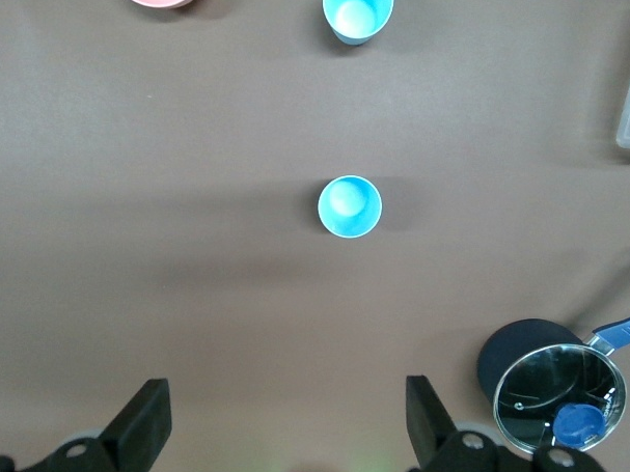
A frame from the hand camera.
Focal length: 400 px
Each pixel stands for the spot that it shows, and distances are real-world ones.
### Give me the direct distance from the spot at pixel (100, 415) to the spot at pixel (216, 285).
about 31.9 centimetres

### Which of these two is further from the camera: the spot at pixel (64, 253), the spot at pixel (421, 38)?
the spot at pixel (64, 253)

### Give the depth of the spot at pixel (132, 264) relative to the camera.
about 60.4 centimetres

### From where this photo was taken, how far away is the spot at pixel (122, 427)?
about 11.5 centimetres

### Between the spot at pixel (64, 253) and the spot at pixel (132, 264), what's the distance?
about 10.5 centimetres

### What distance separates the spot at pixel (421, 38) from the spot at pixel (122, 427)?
about 53.6 centimetres

